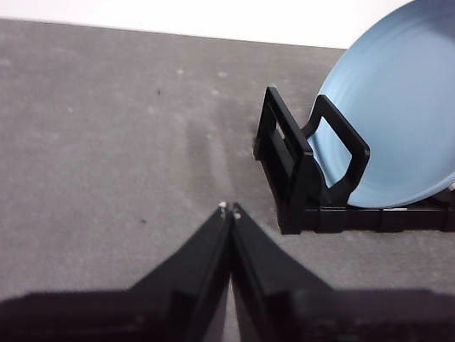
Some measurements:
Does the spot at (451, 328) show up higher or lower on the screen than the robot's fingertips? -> lower
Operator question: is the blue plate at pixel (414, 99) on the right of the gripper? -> yep
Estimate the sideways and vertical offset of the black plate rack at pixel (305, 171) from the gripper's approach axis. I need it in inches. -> 2.2 in right; 2.1 in down
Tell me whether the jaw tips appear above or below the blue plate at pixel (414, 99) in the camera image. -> below
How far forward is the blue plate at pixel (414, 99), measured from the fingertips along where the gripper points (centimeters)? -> 22.0 cm
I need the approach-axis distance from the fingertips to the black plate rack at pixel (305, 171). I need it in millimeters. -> 144 mm
